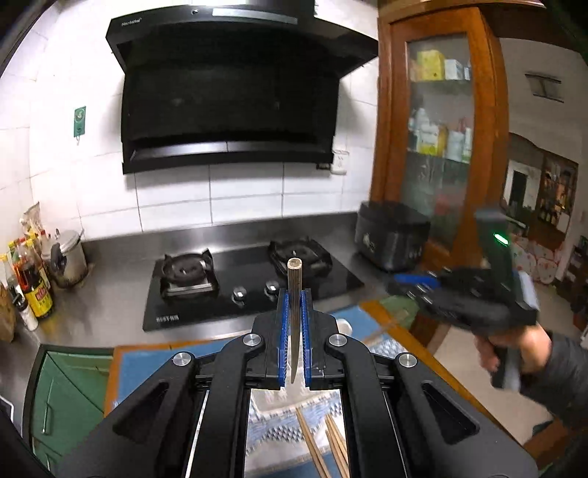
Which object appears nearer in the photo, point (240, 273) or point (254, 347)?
point (254, 347)

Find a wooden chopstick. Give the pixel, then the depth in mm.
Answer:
(294, 291), 116 mm

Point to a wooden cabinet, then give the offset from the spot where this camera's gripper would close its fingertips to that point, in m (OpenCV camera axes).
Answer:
(441, 129), offset (0.663, -0.529, 0.661)

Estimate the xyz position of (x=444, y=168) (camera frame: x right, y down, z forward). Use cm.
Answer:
(66.4, -30.9, 82.4)

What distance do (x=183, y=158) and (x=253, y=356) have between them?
84.9cm

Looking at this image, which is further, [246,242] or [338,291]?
[246,242]

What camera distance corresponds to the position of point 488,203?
2.022 feet

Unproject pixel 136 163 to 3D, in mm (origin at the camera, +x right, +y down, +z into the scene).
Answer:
(-600, -277, 661)

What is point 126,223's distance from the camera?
2.544 ft

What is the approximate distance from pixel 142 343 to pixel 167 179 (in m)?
0.634

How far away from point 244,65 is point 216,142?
0.324 m

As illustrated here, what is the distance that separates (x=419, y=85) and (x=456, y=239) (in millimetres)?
762

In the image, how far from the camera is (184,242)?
2.936ft

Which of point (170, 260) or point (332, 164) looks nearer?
point (170, 260)

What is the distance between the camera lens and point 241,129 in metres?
0.756

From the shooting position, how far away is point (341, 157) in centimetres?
106.5

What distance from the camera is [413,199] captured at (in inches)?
40.04

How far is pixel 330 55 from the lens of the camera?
60.7 centimetres

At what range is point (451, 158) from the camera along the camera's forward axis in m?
0.781
